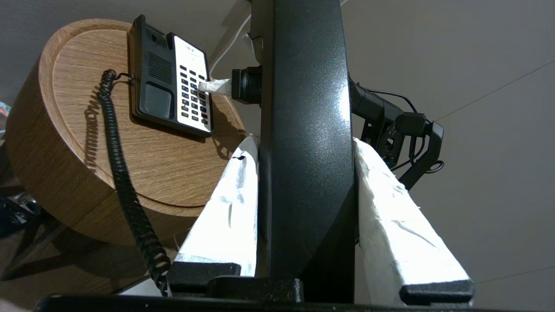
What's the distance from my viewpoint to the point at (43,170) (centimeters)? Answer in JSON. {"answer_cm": 38.7}
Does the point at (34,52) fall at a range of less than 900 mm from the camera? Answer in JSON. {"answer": true}
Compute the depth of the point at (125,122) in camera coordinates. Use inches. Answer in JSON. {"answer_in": 17.6}
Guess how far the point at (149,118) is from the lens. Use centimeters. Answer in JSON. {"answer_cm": 45.8}
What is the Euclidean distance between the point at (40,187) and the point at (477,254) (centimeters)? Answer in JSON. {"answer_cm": 104.3}
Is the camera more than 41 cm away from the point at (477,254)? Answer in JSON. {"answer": true}
